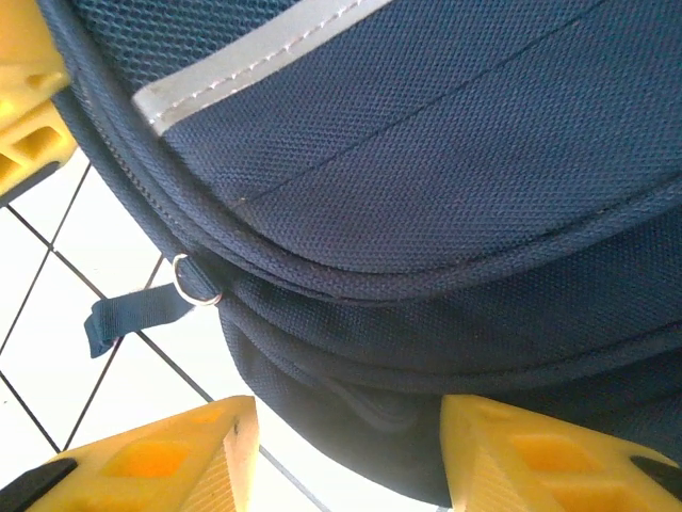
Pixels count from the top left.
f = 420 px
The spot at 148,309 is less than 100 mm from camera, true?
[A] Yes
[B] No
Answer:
B
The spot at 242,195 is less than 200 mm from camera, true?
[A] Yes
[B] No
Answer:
A
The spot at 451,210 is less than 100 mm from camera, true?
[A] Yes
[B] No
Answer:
A
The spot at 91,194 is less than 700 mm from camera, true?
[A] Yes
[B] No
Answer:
A
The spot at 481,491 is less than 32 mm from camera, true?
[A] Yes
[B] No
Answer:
B
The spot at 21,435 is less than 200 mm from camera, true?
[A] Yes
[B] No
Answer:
B
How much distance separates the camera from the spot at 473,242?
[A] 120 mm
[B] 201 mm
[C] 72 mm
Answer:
C
